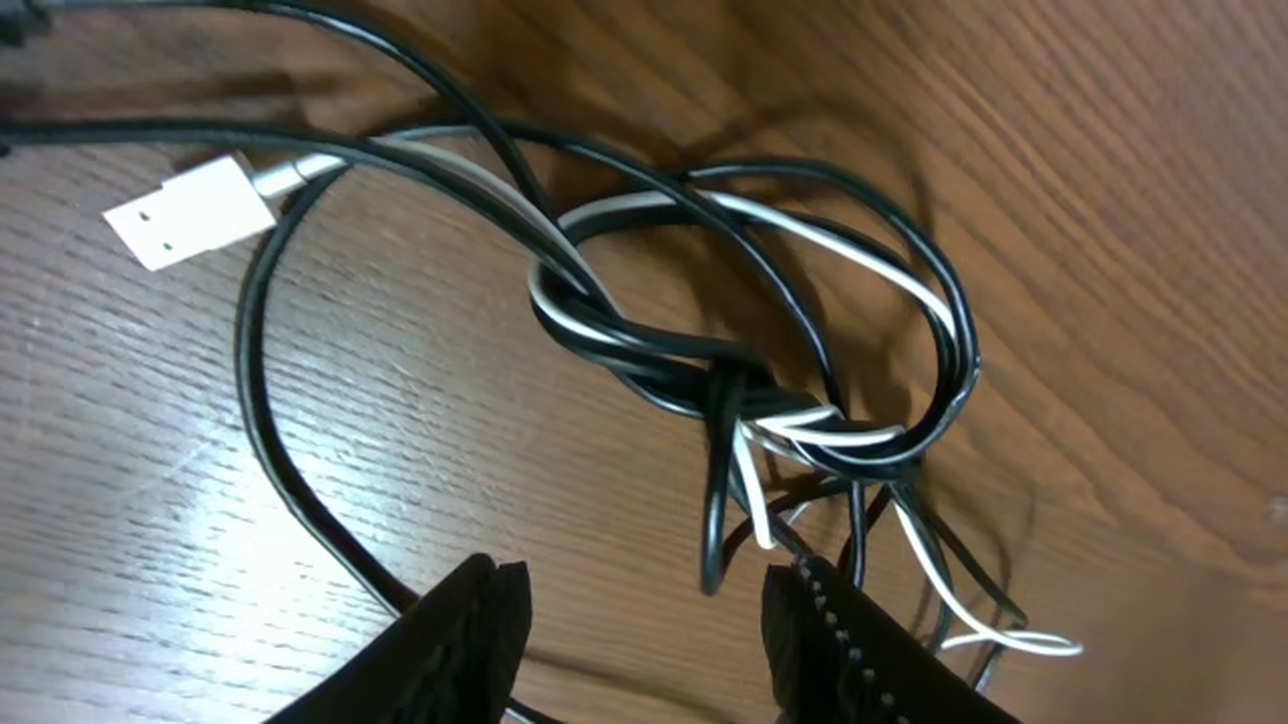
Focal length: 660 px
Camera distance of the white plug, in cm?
13.5 cm
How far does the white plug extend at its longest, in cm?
2.9 cm
